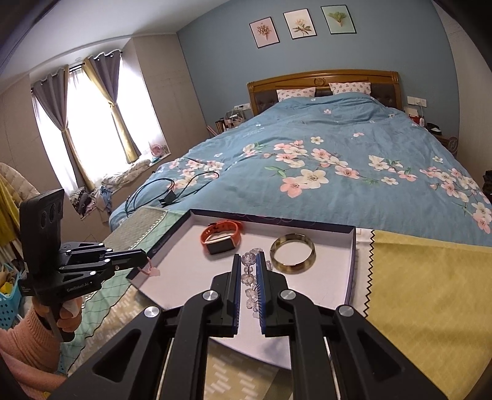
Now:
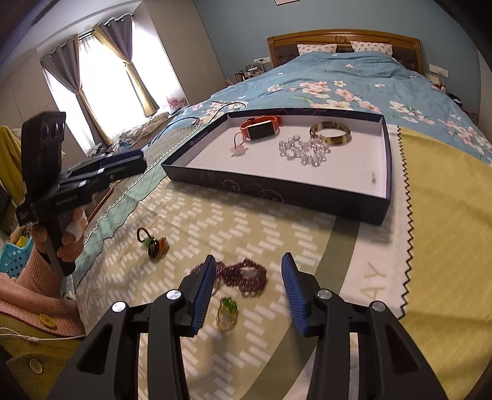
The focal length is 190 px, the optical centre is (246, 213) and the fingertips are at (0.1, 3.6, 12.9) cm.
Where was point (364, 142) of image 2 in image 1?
[329, 262]
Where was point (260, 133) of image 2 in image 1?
[219, 249]
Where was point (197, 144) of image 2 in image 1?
[160, 250]
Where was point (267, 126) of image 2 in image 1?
[226, 242]
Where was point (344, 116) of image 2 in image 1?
[311, 227]
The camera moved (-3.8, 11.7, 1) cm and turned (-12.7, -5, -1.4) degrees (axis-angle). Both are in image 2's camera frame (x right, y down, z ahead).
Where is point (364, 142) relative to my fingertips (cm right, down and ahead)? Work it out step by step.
In image 1: (329, 262)
Lens distortion: too large to triangulate
Depth ~ 21.4 cm
Right of the camera ~ 16.4 cm
Down from the camera ~ -9.9 cm
Offset = (right, down, depth) - fingertips = (16.4, -9.9, 21.4) - (0.1, 3.6, 12.9) = (16.3, -13.5, 8.5) cm
Is that point where the fingertips would close? no
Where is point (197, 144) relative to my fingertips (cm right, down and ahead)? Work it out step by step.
In image 1: (160, 250)
Lens distortion: too large to triangulate
Depth ~ 32.0 cm
Right of the camera ~ -9.0 cm
Down from the camera ~ -12.5 cm
Offset = (right, down, depth) - fingertips = (-9.0, -12.5, 32.0) - (0.1, 3.6, 12.9) = (-9.1, -16.1, 19.1) cm
Is that point where the fingertips would close? no
